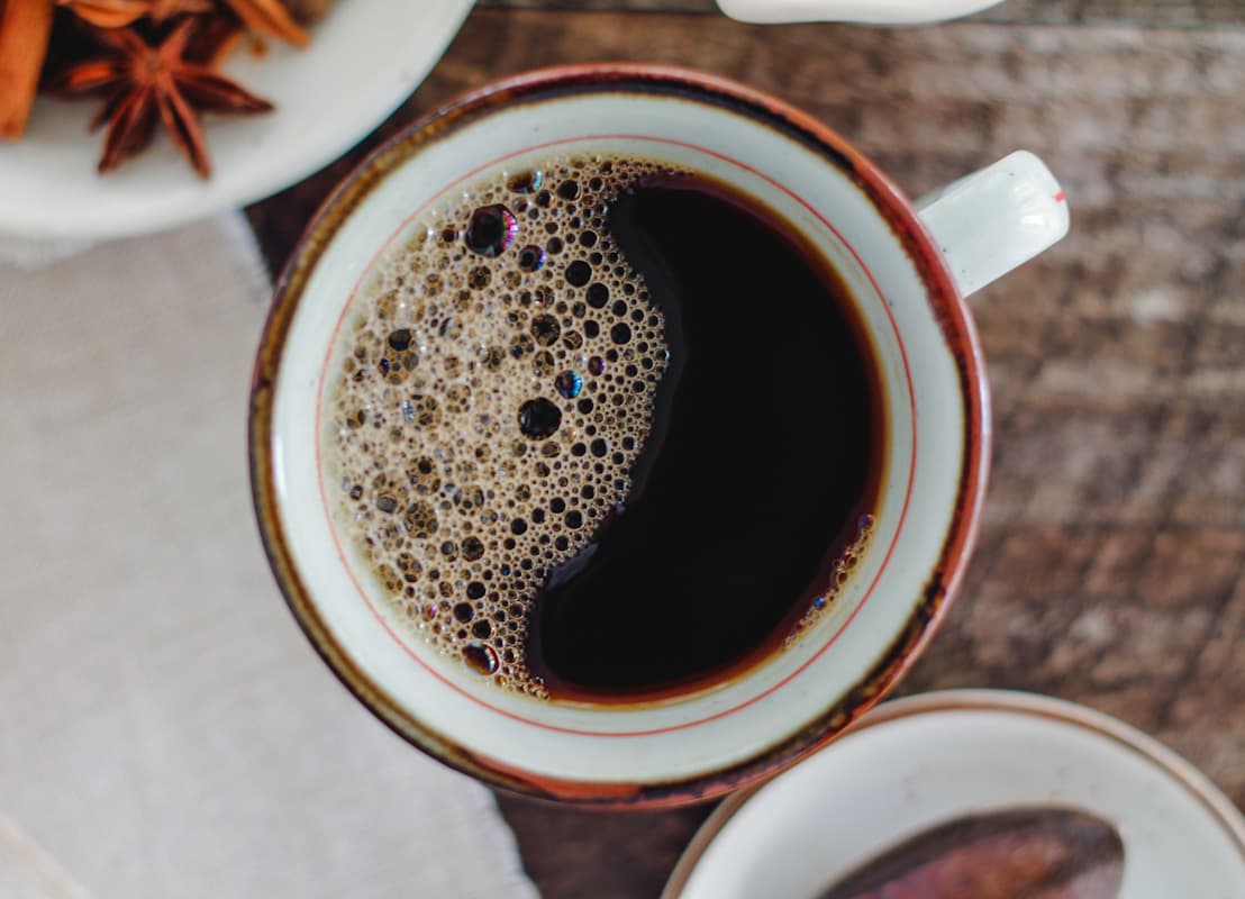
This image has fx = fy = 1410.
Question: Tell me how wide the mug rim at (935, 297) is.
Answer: 8.7 cm

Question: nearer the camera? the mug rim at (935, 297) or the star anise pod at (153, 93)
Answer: The mug rim

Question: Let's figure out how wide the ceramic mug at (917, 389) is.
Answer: 8.8 cm

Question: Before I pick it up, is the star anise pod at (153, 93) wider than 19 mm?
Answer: Yes

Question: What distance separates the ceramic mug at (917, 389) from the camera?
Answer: 17.4 cm

